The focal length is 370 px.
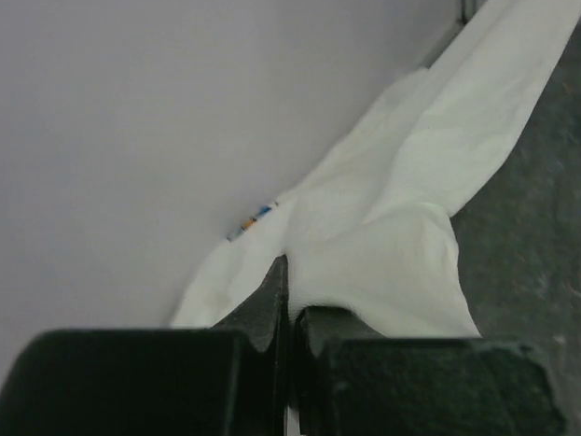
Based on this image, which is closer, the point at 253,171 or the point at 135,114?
the point at 135,114

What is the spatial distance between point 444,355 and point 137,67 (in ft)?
1.216

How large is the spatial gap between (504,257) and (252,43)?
14.19 inches

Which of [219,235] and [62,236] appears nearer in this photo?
[62,236]

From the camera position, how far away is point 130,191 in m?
0.371

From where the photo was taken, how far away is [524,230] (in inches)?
15.30

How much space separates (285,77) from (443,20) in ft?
1.371

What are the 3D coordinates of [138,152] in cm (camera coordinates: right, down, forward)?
(-15.0, -6.4, 36.3)

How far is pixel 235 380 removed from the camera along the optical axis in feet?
0.112

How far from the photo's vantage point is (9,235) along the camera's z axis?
31.0 cm

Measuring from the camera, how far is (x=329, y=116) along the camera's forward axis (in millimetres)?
547

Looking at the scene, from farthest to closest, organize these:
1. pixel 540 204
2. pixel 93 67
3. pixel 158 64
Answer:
pixel 540 204 > pixel 158 64 > pixel 93 67

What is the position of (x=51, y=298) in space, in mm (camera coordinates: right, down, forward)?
(-230, 77, 353)

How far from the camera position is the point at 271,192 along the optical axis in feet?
1.697

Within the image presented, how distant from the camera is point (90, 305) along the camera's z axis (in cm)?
38.4

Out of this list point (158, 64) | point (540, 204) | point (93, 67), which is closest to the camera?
point (93, 67)

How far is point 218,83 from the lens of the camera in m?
0.399

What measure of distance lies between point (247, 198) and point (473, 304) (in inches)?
11.62

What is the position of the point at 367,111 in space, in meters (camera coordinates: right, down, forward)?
(0.129, -0.177, 0.606)

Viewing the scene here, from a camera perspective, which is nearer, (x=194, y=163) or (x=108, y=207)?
(x=108, y=207)

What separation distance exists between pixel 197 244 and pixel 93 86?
8.22 inches

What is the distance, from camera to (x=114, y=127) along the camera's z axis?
1.111 feet

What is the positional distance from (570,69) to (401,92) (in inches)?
9.34
